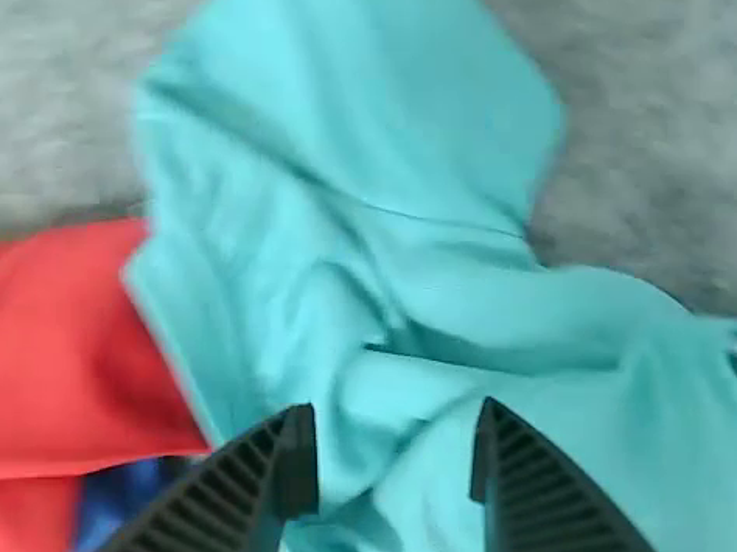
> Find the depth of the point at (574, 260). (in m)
~0.239 metres.
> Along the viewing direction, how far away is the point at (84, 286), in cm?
~21.5 centimetres.
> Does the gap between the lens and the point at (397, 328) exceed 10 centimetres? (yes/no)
Yes.
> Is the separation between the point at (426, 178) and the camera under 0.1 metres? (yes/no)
No.
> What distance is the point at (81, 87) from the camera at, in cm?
~24.7 centimetres.
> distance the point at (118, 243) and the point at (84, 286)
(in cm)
~1.7 centimetres.
